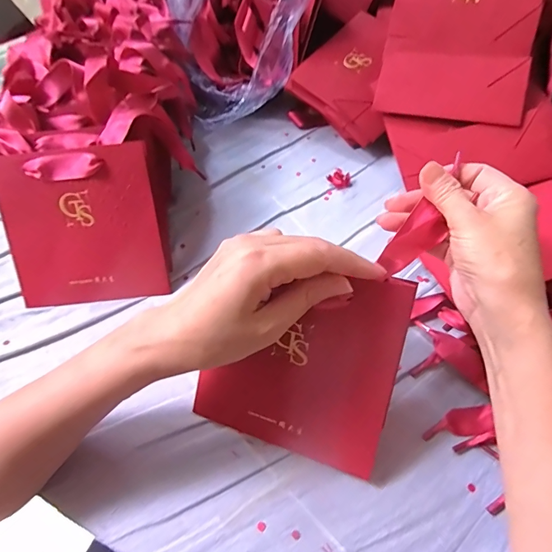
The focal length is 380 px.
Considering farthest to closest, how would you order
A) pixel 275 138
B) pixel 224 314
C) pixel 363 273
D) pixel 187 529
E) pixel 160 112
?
1. pixel 275 138
2. pixel 160 112
3. pixel 187 529
4. pixel 363 273
5. pixel 224 314

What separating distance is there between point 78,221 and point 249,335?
0.754 feet

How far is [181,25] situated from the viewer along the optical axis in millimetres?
473

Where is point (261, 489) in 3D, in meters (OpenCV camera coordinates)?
(-0.011, 0.152, 0.270)

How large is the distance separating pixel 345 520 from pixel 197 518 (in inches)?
3.99

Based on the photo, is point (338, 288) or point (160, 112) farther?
point (160, 112)

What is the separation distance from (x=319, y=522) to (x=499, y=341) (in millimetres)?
166

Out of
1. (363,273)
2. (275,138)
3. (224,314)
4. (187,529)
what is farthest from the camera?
(275,138)

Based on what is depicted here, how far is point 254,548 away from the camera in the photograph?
0.250 m

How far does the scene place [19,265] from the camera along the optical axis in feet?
1.172

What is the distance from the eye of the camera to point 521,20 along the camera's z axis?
37.1 centimetres

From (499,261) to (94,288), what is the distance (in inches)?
13.14

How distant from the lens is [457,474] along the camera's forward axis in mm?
268

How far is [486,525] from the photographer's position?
25.1cm

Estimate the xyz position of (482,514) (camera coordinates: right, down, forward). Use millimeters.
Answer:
(138, 160, 254)

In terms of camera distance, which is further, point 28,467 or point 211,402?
point 211,402

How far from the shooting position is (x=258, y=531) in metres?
0.255

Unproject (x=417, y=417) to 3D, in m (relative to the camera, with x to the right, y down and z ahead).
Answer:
(0.109, 0.108, 0.291)

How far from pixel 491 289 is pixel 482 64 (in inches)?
11.10

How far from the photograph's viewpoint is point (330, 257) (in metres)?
0.208

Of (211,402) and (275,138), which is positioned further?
(275,138)

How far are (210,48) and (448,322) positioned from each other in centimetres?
44.7

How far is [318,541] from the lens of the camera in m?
0.250
